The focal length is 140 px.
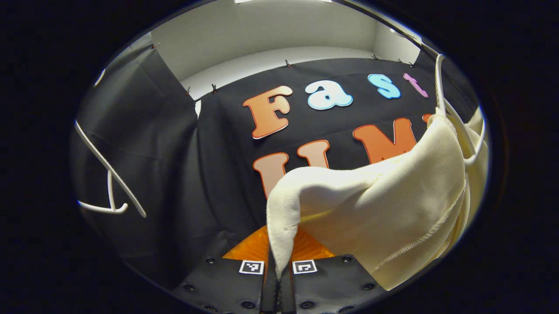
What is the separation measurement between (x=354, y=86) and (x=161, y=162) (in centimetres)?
99.2

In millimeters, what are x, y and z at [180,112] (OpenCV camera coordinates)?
(-565, -296, 607)

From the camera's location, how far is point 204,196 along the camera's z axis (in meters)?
0.574

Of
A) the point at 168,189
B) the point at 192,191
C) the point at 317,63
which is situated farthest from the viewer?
the point at 317,63

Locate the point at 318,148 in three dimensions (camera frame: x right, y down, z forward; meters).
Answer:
(0.154, -0.047, 0.539)

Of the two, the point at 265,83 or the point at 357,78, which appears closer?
the point at 357,78

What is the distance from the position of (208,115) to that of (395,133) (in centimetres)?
99.4

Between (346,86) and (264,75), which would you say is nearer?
(346,86)

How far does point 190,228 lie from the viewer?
42.6cm

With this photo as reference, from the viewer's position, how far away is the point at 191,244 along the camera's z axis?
1.240 ft

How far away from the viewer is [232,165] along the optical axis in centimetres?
64.3

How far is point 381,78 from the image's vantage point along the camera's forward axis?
0.516 meters

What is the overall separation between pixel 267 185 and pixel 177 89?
0.823 m

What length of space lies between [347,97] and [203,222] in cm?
93.5

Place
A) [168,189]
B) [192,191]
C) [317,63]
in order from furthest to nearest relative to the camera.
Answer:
[317,63], [192,191], [168,189]

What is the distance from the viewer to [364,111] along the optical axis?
50.6cm

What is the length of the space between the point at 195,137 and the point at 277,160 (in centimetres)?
51.7

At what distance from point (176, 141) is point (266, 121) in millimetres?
466

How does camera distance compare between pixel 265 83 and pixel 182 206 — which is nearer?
pixel 182 206

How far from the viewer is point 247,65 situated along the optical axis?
45.67 inches

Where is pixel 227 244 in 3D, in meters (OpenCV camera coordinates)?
(-0.237, 0.442, 0.491)

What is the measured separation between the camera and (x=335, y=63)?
658mm

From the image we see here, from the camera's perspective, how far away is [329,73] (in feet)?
2.067
